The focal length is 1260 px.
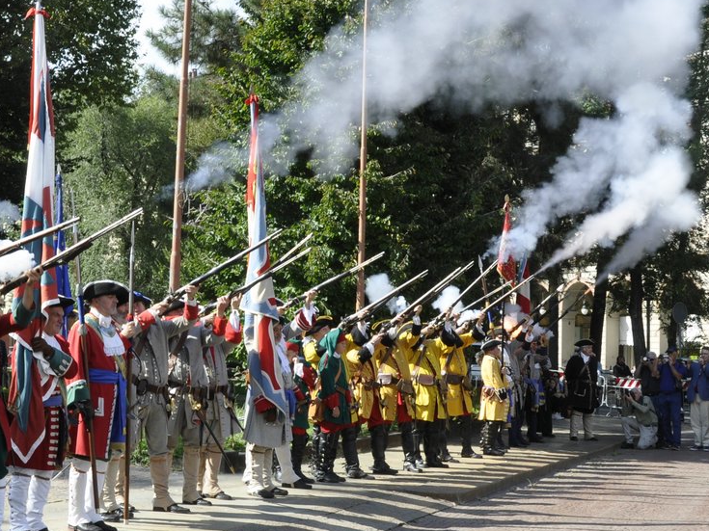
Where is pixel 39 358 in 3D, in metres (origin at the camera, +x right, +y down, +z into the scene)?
(-2.40, 0.71, 9.40)

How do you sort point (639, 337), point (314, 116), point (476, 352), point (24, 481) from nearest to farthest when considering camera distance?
point (24, 481) < point (476, 352) < point (314, 116) < point (639, 337)

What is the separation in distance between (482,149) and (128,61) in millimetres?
13118

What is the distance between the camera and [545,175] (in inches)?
1098

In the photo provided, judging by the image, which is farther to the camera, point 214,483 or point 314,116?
point 314,116

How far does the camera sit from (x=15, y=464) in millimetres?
9152

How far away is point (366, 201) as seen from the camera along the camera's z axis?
22445 millimetres

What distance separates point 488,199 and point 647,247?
26.4ft

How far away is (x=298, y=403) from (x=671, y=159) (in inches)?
605

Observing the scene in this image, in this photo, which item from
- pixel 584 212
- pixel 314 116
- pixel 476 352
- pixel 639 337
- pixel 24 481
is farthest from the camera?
pixel 639 337

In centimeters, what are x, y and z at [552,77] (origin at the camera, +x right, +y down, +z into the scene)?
(398, -382, 2624)

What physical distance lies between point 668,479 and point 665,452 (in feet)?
18.1

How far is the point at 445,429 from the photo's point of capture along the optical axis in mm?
18399

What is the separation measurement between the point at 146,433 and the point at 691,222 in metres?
23.5

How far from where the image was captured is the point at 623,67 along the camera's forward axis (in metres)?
25.7

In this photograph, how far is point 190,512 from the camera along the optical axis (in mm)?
11751

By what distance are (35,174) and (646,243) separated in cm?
2414

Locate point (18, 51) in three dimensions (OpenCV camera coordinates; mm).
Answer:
(-6922, -4434, 25498)

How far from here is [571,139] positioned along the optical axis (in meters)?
29.0

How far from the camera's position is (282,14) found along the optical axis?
80.1ft

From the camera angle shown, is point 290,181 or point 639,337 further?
point 639,337

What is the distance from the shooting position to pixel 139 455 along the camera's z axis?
1594 centimetres

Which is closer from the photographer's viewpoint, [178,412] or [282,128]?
[178,412]
